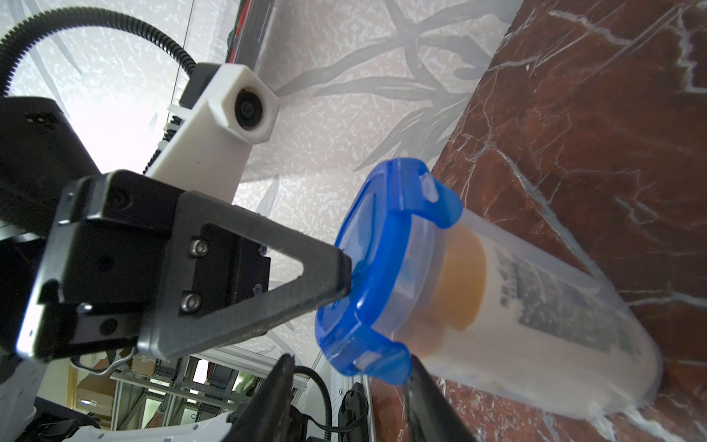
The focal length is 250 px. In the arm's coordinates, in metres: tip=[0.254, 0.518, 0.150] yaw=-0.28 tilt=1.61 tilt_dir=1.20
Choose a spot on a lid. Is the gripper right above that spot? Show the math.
Lid: at (401, 192)
Spot straight below the gripper: (347, 364)
Error right in the image: about 0.062 m
Error up in the image: about 0.017 m
Image right, in the arm's axes = (cos(yaw), sin(yaw)) = (cos(-0.28), sin(-0.28)) = (0.961, -0.276)
Image up, in the arm's axes = (-sin(yaw), cos(yaw)) = (0.276, 0.961)
Move = error right * image right + error up * image up = 0.062 * (0.961, -0.276) + 0.017 * (0.276, 0.961) = (0.064, -0.001) m
New position = tip + move = (0.254, 0.518) + (0.064, -0.001) = (0.318, 0.517) m
Length of the move = sqrt(0.064^2 + (-0.001)^2) = 0.064 m
Lined up (within 0.02 m)? 0.064 >= 0.02, so no
